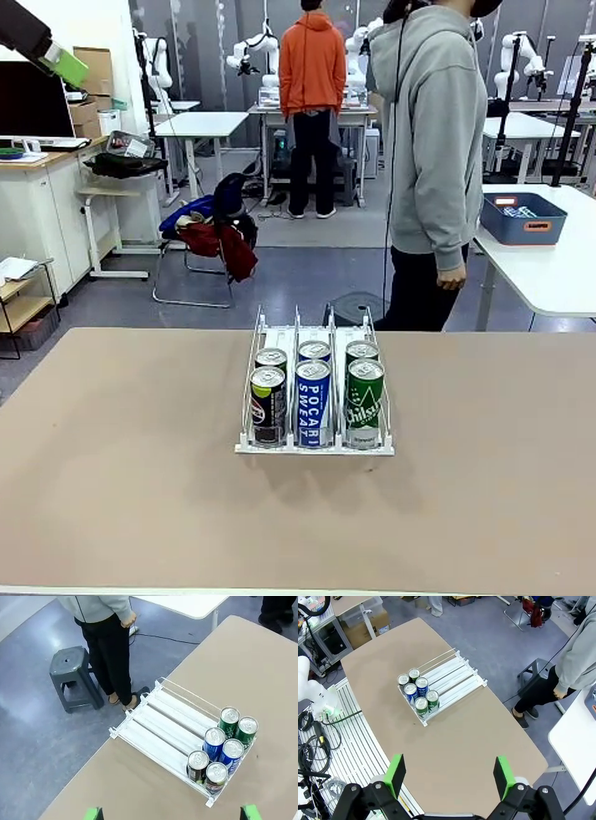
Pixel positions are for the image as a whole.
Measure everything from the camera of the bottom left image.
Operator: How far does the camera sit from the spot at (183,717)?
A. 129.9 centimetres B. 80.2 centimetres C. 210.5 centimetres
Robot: B. 80.2 centimetres
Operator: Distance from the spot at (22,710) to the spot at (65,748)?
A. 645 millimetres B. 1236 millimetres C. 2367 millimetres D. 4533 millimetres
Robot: A. 645 millimetres
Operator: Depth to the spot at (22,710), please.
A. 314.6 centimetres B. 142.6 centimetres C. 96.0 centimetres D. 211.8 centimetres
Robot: D. 211.8 centimetres
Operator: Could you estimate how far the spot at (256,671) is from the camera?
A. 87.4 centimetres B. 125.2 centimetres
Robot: A. 87.4 centimetres
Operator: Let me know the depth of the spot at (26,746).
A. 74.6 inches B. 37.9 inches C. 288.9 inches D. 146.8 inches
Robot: A. 74.6 inches
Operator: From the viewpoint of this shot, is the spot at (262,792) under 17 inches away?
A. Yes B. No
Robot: B. No
